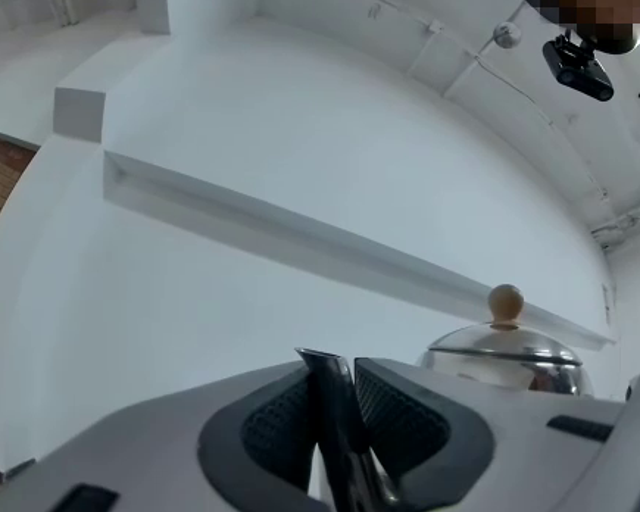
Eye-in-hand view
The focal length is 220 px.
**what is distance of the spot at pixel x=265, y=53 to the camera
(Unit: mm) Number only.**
1037

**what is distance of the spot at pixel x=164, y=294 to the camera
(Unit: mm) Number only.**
731

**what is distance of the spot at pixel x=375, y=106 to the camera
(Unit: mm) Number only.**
1107

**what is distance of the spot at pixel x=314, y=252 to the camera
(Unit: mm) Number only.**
915

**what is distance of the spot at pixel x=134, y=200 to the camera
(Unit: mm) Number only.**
784

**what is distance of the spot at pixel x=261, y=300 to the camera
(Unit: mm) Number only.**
815

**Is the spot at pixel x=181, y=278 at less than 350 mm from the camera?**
No.

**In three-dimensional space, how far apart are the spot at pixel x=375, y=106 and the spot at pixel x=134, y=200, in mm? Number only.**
1304

